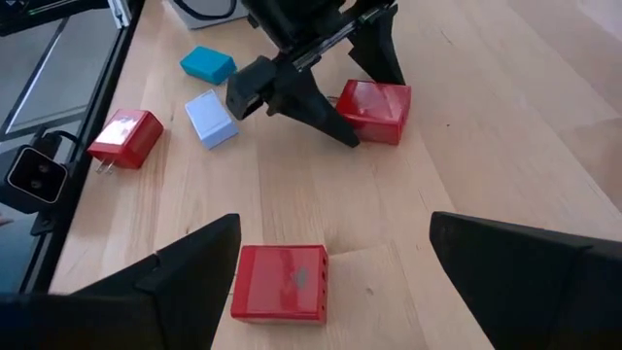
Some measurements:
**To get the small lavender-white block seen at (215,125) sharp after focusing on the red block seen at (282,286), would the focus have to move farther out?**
Yes.

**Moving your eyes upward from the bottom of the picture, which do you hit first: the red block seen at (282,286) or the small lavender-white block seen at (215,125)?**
The red block.

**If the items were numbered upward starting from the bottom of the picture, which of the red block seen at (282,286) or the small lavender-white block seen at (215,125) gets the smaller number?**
The red block.

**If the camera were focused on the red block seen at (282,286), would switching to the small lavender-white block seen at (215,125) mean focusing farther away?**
Yes.

